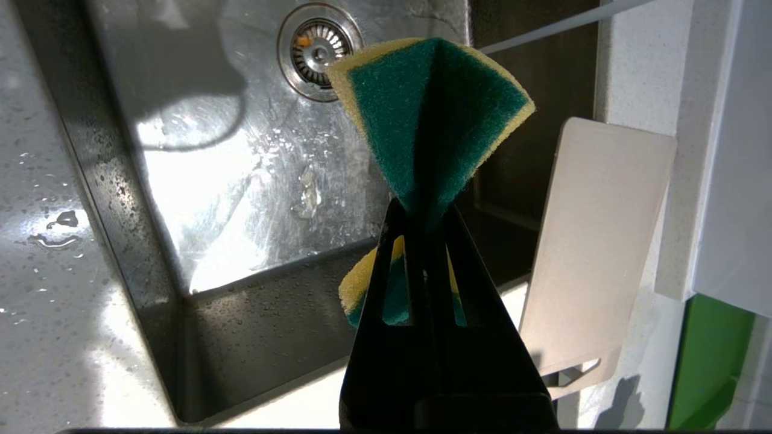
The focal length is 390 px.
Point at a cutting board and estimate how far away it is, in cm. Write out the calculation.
Pixel: (594, 241)
Edge pixels: (560, 398), (622, 126)
Size in the image = sqrt((622 - 560)^2 + (398 - 126)^2) = 279 px
Real size ≈ 37.0 cm
Distance from the camera = focal length * real size / size in the image = 390 * 37.0 / 279 = 51.7 cm
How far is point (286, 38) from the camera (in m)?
0.471
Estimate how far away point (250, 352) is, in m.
0.389
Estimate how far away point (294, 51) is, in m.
0.479
